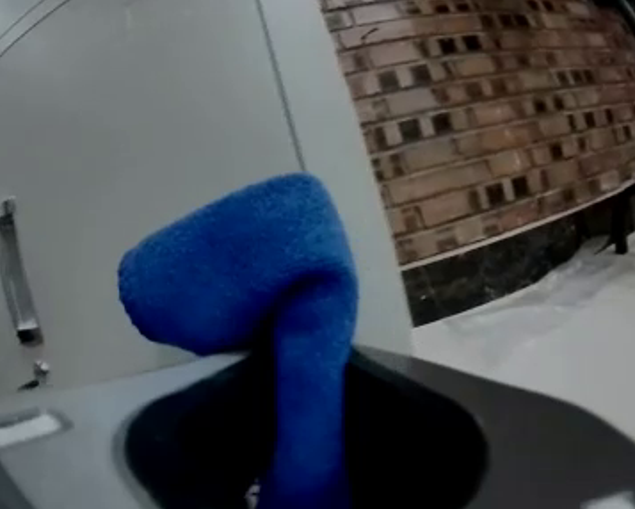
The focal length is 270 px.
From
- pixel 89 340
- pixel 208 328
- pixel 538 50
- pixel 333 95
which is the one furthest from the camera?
pixel 538 50

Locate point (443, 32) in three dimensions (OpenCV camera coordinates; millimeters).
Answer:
(317, -528, 487)

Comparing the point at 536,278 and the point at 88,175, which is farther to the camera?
the point at 536,278

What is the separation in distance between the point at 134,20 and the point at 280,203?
0.16m

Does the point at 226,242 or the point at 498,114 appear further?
the point at 498,114

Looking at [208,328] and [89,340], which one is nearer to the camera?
[208,328]

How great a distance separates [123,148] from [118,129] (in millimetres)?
13

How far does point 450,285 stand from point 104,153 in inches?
23.84

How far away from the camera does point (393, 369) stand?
81 mm

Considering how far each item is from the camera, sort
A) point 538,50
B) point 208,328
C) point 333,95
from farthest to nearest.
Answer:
point 538,50 > point 333,95 > point 208,328

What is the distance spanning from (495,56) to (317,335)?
79.0 centimetres

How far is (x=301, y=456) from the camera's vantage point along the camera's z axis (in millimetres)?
83

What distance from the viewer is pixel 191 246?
9.1 cm

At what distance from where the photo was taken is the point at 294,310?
0.09m

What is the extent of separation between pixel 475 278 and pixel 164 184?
608mm

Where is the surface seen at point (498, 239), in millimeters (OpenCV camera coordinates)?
(405, -23, 538)

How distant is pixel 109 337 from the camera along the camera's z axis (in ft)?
0.44

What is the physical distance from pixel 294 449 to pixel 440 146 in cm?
60.2

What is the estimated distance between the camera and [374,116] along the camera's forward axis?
1.718ft

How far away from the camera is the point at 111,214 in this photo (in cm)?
12.4

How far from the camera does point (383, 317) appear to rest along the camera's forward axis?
0.412 feet

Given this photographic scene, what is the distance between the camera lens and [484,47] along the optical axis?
488mm

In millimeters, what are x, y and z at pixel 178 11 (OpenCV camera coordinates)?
(-81, -137, 106)
